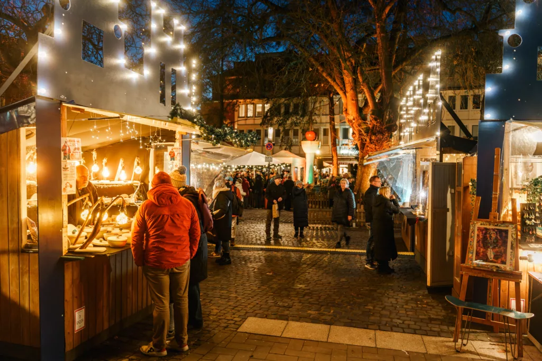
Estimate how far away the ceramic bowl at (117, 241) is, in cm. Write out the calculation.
Opposite edges: (107, 241), (127, 240)
Physical size ≈ 24.8 cm
Size in the image = √((127 - 107)² + (241 - 240)²) = 20 px
Focal length ≈ 390 px
Depth = focal length × physical size / size in the image = 390 × 24.8 / 20 = 483.6 cm
